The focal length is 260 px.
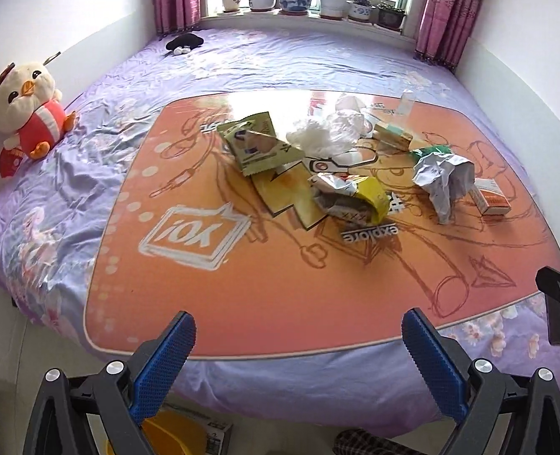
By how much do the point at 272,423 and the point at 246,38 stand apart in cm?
193.9

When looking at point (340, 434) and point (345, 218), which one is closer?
point (345, 218)

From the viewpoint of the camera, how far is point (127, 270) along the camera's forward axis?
0.621 feet

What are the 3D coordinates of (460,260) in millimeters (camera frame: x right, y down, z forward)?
(166, 29, 194)

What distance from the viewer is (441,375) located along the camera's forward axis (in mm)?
65

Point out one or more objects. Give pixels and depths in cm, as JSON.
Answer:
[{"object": "purple bed", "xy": [301, 65], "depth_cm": 104.4}, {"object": "green snack bag", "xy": [259, 145], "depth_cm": 22.8}]

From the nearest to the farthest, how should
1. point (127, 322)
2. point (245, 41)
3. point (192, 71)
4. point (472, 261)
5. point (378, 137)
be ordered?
1. point (127, 322)
2. point (472, 261)
3. point (378, 137)
4. point (192, 71)
5. point (245, 41)

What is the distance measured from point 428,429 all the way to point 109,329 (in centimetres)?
97.4

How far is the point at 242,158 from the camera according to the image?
0.747 ft

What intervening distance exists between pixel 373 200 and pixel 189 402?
0.88 m

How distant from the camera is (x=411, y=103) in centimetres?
27.1

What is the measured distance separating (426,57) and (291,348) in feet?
5.92

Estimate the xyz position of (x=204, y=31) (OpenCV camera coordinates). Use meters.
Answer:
(-0.571, -1.403, 1.384)

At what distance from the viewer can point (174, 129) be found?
0.31 meters

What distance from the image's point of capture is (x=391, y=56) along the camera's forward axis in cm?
121.6

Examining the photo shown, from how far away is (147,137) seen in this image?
305 millimetres

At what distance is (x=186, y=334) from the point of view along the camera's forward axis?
0.10 meters

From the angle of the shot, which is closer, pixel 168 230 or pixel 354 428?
pixel 168 230
